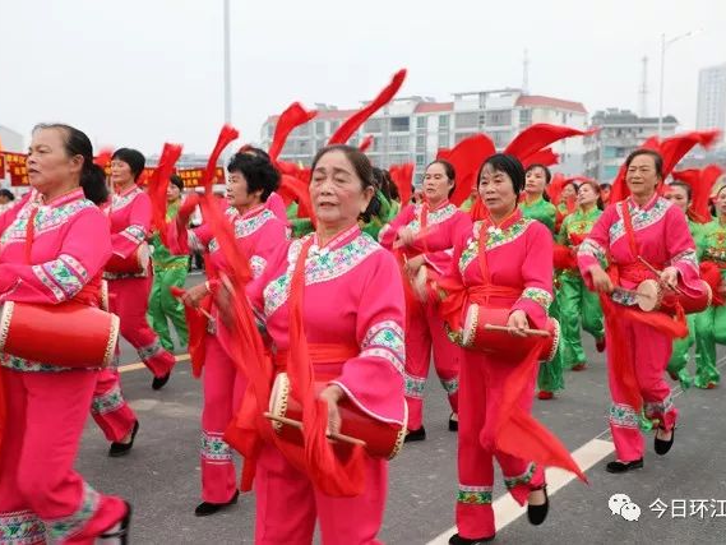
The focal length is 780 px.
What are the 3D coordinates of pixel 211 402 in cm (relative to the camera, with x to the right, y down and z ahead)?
(-74, 64, 382)

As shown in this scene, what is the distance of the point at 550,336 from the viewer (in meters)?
3.35

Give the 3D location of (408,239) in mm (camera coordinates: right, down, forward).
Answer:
(237, -171, 4044)

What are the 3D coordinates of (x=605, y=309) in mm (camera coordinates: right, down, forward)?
(1375, 210, 4472)

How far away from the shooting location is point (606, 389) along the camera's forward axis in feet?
21.1

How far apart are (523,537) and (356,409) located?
177 cm

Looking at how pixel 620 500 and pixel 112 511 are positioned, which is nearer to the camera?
pixel 112 511

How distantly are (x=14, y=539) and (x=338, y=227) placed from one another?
1.71 meters

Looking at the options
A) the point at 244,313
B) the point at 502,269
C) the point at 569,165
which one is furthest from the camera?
the point at 569,165

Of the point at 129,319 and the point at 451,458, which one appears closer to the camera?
the point at 451,458

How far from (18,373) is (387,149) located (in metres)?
57.3

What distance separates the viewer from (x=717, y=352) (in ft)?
27.3

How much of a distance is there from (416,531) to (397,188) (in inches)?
197

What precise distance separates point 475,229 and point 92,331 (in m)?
1.80

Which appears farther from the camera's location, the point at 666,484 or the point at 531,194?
the point at 531,194

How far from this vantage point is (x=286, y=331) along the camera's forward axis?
2379 millimetres

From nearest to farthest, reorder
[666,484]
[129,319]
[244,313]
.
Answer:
[244,313] → [666,484] → [129,319]

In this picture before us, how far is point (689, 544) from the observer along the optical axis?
3.50 metres

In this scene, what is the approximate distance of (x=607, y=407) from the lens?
230 inches

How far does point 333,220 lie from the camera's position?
7.71 feet

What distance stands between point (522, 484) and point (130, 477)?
2086 mm

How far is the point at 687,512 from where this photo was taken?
12.7 feet

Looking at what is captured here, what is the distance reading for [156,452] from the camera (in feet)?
15.1
